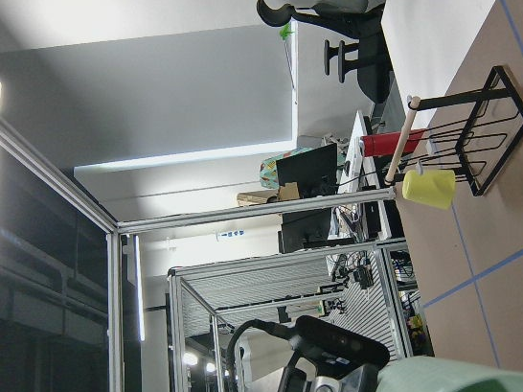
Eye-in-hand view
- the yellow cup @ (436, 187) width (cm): 6.5
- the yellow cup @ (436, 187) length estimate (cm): 9.3
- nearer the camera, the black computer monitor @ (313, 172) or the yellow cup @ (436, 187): yellow cup
